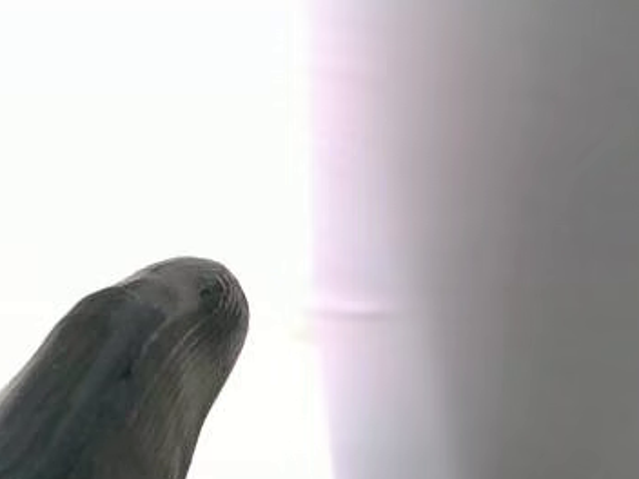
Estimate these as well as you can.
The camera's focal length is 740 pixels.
Guess how far the surface at x=175, y=331 is from the lens. -> Roughly 0.078 metres.
the depth at the surface at x=69, y=452? -> 0.062 metres from the camera.
distance camera the surface at x=169, y=322 -> I'd say 0.078 metres.
Based on this photo, what's the distance between the surface at x=175, y=331 and the surface at x=66, y=463? -> About 0.020 metres.
depth from camera for the surface at x=51, y=392 -> Looks like 0.066 metres.
I want to know how far the surface at x=58, y=360 is from the surface at x=169, y=322. -> Somewhere around 0.012 metres.
Give me the range from the camera to the surface at x=58, y=360. -> 0.070 metres, roughly.
